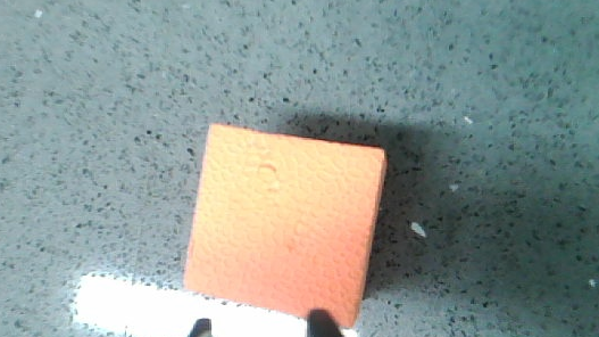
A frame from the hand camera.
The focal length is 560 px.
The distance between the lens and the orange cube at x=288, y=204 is 18.5cm.
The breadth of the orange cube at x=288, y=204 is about 6.0cm.
